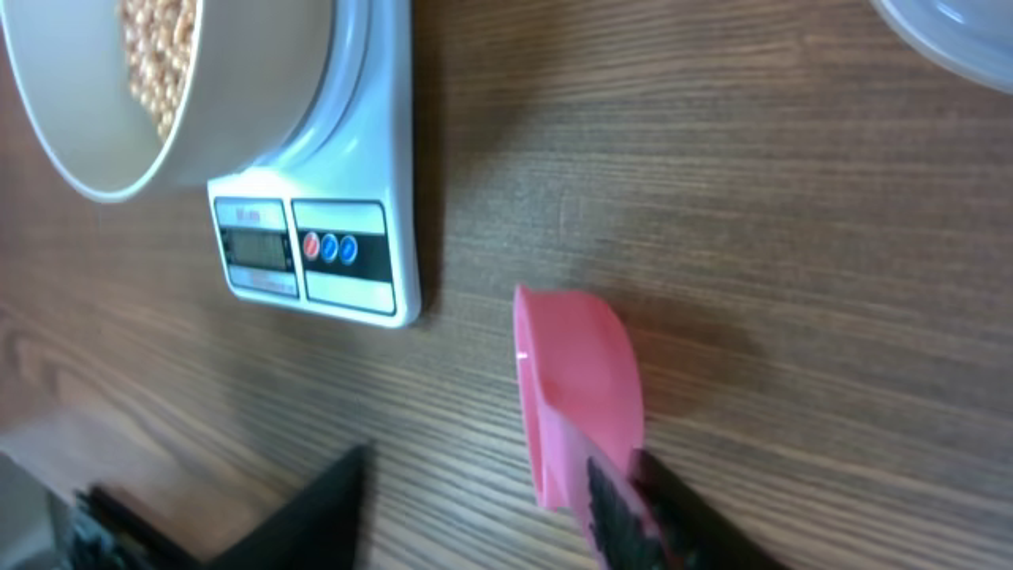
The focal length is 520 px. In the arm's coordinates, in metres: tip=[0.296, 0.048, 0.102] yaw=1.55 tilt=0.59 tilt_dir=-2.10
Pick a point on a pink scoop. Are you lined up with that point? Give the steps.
Pink scoop: at (586, 342)
Going straight down, the gripper lands at: (633, 359)
Gap right in the picture: about -0.012 m
Gap up in the picture: about 0.007 m
Picture right, in the arm's axes = (cos(yaw), sin(yaw)) = (cos(1.55), sin(1.55)) = (0.021, 1.000)
Picture up, in the arm's axes = (-sin(yaw), cos(yaw)) = (-1.000, 0.021)
Move = gap right * picture right + gap up * picture up = -0.012 * (0.021, 1.000) + 0.007 * (-1.000, 0.021) = (-0.007, -0.012) m
New position = tip + move = (0.296, 0.048) + (-0.007, -0.012) = (0.289, 0.036) m
Length of the move = sqrt((-0.007)^2 + (-0.012)^2) = 0.014 m
Lined up (within 0.02 m)? 0.014 < 0.02, so yes
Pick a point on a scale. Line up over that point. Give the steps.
Scale: at (311, 212)
Going straight down, the gripper lands at: (633, 359)
Gap right in the picture: about -0.170 m
Gap up in the picture: about 0.045 m
Picture right, in the arm's axes = (cos(yaw), sin(yaw)) = (cos(1.55), sin(1.55)) = (0.021, 1.000)
Picture up, in the arm's axes = (-sin(yaw), cos(yaw)) = (-1.000, 0.021)
Move = gap right * picture right + gap up * picture up = -0.170 * (0.021, 1.000) + 0.045 * (-1.000, 0.021) = (-0.049, -0.169) m
New position = tip + move = (0.296, 0.048) + (-0.049, -0.169) = (0.247, -0.121) m
Length of the move = sqrt((-0.049)^2 + (-0.169)^2) = 0.176 m
Lined up to begin with (within 0.02 m)? 0.176 >= 0.02, so no
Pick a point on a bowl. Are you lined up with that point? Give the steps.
Bowl: at (261, 38)
Going straight down, the gripper lands at: (633, 359)
Gap right in the picture: about -0.115 m
Gap up in the picture: about 0.104 m
Picture right, in the arm's axes = (cos(yaw), sin(yaw)) = (cos(1.55), sin(1.55)) = (0.021, 1.000)
Picture up, in the arm's axes = (-sin(yaw), cos(yaw)) = (-1.000, 0.021)
Move = gap right * picture right + gap up * picture up = -0.115 * (0.021, 1.000) + 0.104 * (-1.000, 0.021) = (-0.106, -0.113) m
New position = tip + move = (0.296, 0.048) + (-0.106, -0.113) = (0.190, -0.065) m
Length of the move = sqrt((-0.106)^2 + (-0.113)^2) = 0.155 m
Lined up (within 0.02 m)? 0.155 >= 0.02, so no
